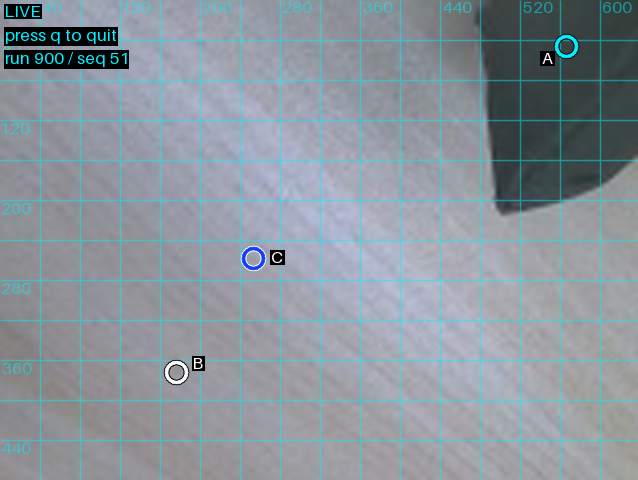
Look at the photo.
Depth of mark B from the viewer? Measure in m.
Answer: 0.126
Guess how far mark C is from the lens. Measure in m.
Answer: 0.118
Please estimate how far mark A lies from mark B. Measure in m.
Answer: 0.075
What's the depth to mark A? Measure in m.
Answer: 0.075
